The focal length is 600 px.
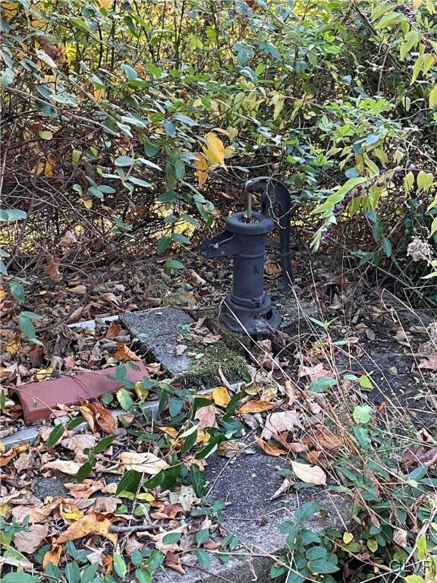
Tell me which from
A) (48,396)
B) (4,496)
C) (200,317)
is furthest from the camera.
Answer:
(200,317)

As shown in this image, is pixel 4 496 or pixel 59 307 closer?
pixel 4 496

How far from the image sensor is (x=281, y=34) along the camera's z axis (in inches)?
118

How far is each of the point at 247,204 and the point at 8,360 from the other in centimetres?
120

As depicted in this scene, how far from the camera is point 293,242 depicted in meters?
3.60

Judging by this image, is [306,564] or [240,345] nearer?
[306,564]

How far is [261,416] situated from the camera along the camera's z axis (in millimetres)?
2244

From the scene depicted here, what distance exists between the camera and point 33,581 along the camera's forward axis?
4.75ft

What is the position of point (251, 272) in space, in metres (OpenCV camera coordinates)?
(0.14, -0.08, 2.61)

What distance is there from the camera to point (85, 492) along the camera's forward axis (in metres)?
1.83

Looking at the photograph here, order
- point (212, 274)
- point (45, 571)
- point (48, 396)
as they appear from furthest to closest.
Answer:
point (212, 274), point (48, 396), point (45, 571)

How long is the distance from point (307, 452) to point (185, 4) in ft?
8.06

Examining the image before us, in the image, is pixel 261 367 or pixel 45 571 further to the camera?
pixel 261 367

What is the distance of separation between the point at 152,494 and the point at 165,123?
1.20 m

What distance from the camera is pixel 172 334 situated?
8.68ft

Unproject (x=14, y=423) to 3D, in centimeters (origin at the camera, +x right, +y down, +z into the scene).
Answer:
(-73, 48, 215)

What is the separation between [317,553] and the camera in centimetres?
165

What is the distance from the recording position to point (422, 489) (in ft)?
5.86

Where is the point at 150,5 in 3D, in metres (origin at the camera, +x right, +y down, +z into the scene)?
(-0.38, -1.59, 3.32)

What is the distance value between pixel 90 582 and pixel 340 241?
2.24 m

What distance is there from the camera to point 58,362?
8.11 ft

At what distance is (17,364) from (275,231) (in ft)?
5.58

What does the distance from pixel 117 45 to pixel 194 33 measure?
2.46 feet
